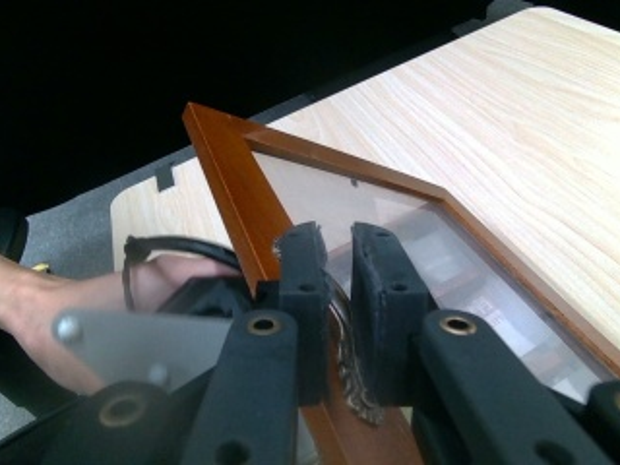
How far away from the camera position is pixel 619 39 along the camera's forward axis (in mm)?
463

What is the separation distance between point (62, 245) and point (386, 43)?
1418 millimetres

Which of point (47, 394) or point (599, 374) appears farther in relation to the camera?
point (47, 394)

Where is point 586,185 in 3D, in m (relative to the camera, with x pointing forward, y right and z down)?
(0.351, 0.227, -0.039)

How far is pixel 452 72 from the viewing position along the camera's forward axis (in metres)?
0.500

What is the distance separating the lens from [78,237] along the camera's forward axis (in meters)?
1.633

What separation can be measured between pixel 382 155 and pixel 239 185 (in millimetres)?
296

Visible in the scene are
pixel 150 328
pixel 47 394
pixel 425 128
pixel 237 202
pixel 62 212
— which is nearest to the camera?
pixel 150 328

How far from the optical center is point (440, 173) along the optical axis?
0.399m

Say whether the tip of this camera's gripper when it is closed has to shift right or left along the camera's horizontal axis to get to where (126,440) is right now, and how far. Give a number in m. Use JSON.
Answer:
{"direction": "left", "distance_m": 0.028}

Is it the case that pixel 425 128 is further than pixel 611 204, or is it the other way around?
pixel 425 128

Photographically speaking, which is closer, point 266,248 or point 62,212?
point 266,248

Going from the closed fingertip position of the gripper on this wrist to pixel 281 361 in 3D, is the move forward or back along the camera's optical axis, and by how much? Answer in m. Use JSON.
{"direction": "back", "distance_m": 0.050}

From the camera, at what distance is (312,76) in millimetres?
912

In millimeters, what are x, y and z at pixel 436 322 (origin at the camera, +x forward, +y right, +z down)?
(73, 22, 15)

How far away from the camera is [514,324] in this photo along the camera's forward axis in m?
0.242

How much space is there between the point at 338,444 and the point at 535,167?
0.364 m

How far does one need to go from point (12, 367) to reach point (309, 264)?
1.709ft

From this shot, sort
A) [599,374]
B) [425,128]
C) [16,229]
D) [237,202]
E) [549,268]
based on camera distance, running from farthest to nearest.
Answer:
[425,128] → [16,229] → [549,268] → [599,374] → [237,202]

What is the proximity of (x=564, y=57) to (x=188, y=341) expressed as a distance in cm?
51.4

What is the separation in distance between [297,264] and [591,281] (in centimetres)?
28.8

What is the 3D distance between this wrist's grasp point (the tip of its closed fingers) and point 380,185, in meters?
0.182

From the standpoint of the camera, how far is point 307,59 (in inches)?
34.74

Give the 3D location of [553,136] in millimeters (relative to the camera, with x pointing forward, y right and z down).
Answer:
(395, 225, -89)

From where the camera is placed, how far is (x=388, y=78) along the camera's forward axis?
20.80 inches

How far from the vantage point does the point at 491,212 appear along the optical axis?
0.356 meters

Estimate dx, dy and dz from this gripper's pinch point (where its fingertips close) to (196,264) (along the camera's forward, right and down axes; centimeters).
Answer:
(8.2, -5.8, 0.8)
